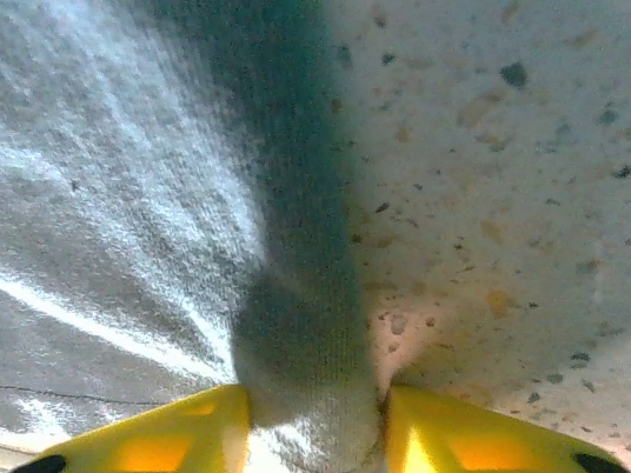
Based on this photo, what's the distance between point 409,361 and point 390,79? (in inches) About 2.0 in, straight-line.
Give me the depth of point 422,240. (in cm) Looks like 6.0 cm.
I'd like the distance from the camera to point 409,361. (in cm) Approximately 8.0 cm.
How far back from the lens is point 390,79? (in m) Its depth is about 0.048 m.
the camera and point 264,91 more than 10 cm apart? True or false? false
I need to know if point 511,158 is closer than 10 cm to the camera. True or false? true
